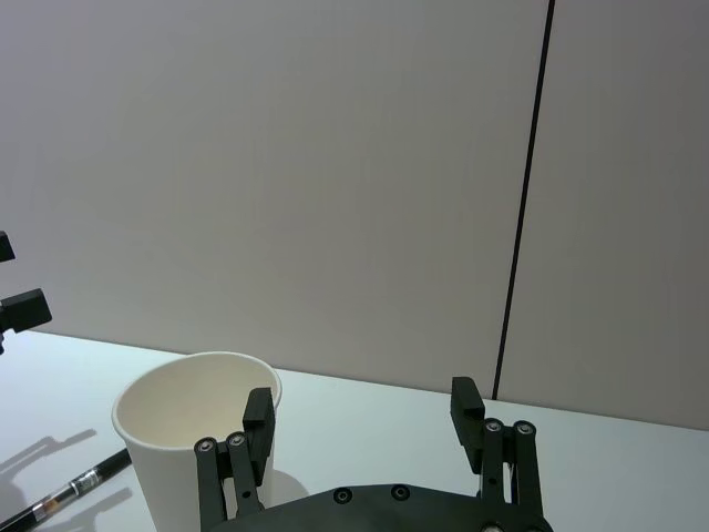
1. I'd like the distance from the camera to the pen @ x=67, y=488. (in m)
About 0.307 metres.
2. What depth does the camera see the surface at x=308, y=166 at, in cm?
About 38.3 centimetres.
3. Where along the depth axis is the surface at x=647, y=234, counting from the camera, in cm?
About 33.1 centimetres.
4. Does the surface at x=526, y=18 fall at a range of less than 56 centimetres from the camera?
Yep.
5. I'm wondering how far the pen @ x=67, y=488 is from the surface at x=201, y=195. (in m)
About 0.259 metres.
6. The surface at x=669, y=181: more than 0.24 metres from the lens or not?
Yep.
